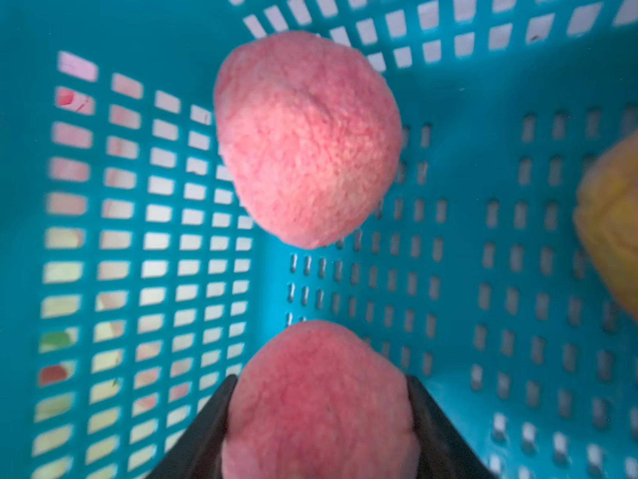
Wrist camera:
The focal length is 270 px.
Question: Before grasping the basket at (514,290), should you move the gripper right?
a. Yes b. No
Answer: a.

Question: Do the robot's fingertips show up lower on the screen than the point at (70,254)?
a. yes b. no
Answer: a.

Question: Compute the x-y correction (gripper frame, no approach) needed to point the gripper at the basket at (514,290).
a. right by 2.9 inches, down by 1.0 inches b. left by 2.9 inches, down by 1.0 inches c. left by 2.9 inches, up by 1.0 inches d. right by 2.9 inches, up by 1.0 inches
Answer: d.

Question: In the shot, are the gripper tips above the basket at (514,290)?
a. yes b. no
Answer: b.

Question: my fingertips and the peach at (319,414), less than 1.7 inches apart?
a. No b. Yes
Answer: b.

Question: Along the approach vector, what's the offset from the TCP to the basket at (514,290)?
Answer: 0.8 inches

